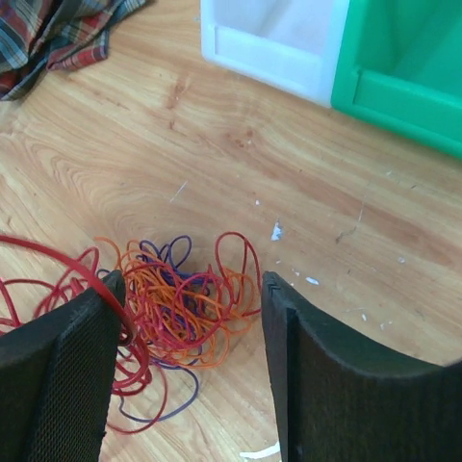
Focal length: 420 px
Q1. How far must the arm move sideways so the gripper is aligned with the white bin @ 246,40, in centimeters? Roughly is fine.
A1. 3 cm to the right

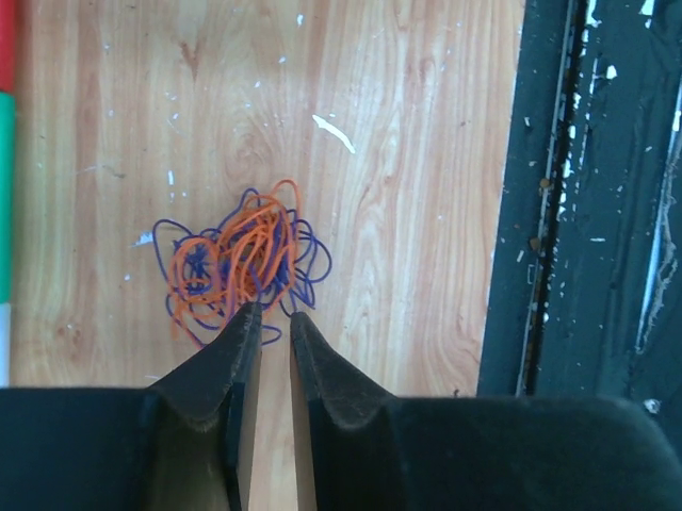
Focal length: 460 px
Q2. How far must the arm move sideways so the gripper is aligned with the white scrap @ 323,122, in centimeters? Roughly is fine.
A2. 3 cm to the right

